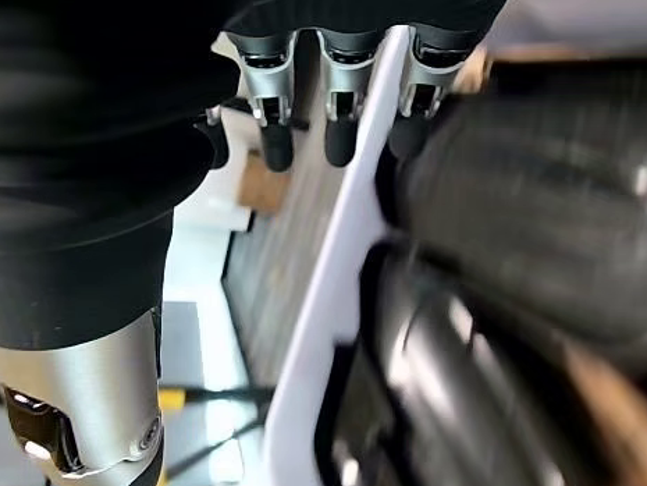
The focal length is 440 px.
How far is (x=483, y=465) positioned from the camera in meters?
0.27

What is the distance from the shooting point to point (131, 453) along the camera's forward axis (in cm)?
8.6

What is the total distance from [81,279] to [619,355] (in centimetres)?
23.3

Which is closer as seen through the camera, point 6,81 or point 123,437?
point 6,81

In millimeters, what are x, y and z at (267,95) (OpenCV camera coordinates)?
(-19, -51, 152)

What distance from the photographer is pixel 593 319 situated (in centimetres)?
22.0

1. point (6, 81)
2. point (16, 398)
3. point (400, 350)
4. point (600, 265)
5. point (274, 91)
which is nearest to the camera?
point (6, 81)

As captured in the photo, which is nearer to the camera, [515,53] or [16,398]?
[16,398]

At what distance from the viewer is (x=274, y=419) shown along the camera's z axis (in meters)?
0.45

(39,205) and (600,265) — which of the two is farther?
(600,265)

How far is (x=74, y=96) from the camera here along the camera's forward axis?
48 millimetres

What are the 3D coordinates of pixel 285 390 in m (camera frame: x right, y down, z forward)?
(-0.037, 0.146, 0.436)

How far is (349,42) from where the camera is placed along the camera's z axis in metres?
0.13

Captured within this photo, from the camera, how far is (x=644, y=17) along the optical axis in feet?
0.69

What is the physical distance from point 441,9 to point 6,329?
0.10m

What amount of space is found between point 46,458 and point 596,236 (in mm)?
238

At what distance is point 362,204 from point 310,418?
229 millimetres

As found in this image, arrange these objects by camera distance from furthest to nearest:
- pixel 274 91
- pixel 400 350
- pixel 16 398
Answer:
pixel 400 350 → pixel 274 91 → pixel 16 398

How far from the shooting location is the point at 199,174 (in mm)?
68

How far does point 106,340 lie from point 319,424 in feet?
1.36

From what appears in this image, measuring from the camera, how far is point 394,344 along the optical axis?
0.35 m

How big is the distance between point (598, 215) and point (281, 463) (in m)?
0.39

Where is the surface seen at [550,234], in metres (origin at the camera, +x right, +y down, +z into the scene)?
(0.125, -0.005, 0.243)
